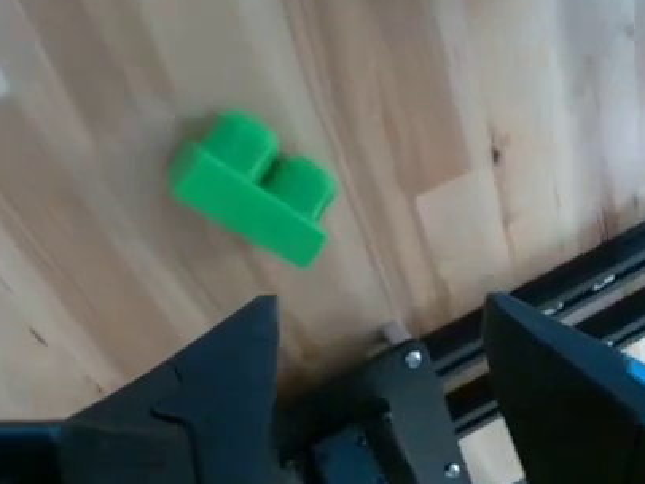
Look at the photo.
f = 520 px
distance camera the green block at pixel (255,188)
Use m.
0.194 m
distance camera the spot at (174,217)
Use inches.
8.8 in
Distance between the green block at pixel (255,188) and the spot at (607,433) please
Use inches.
5.9 in
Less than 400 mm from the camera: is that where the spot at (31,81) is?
Yes
